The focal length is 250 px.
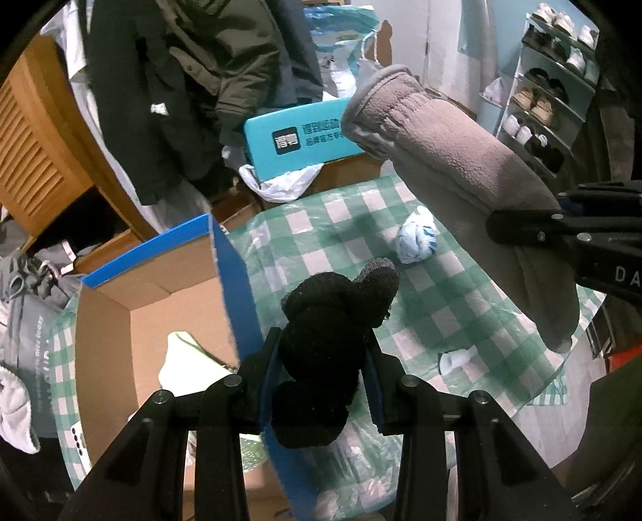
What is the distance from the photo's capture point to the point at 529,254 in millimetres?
100

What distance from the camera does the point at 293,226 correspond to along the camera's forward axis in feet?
1.11

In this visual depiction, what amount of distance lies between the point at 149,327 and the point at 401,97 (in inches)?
15.39

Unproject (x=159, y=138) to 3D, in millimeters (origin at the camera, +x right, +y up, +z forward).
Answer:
(-336, 276, 383)

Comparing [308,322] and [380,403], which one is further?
[308,322]

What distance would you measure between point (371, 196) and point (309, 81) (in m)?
0.29

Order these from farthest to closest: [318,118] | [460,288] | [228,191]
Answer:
[228,191], [318,118], [460,288]

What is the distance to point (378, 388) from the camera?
77 millimetres

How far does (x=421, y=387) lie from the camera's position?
0.237 feet

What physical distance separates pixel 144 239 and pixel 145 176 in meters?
0.33

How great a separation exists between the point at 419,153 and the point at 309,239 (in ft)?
0.75

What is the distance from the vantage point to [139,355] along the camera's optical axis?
0.27 meters

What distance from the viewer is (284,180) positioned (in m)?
0.48

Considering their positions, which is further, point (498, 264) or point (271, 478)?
point (271, 478)

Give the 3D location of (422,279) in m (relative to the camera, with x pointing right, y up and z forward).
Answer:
(0.136, -0.012, 0.305)

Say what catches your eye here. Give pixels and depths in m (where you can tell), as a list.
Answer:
- grey fleece sock [453, 176]: 0.109 m
- small white scrap [455, 359]: 0.237 m
- green checked tablecloth [461, 303]: 0.284 m
- pale cloth [188, 360]: 0.240 m
- cardboard box [232, 280]
- shoe rack [550, 99]

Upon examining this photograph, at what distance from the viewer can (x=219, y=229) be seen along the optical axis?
238mm

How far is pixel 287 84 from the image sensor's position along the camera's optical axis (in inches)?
15.56
